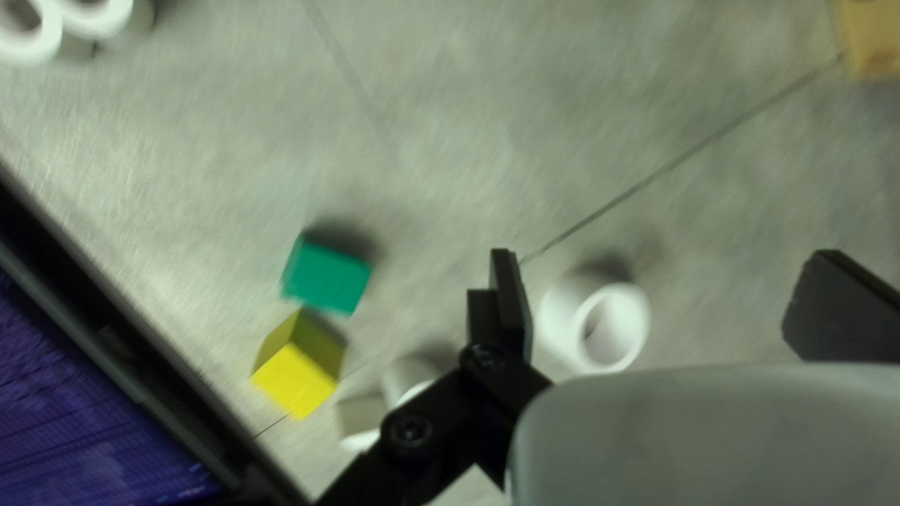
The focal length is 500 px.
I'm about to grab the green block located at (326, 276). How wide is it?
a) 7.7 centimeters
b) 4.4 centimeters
b)
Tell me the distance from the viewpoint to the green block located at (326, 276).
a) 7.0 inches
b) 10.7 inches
b)
